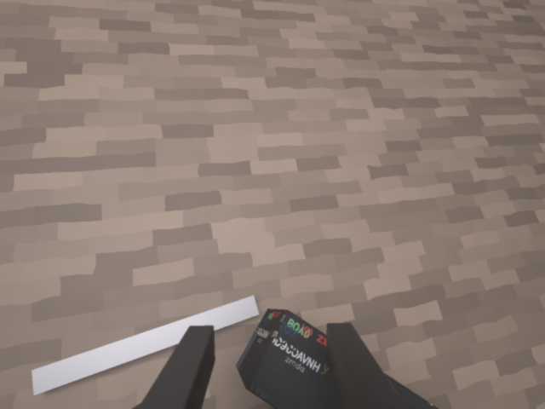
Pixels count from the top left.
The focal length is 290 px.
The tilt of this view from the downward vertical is 22 degrees.
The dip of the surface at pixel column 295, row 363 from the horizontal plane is 0 degrees.
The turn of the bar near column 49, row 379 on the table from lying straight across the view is 18 degrees.
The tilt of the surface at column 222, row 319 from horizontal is 0 degrees.
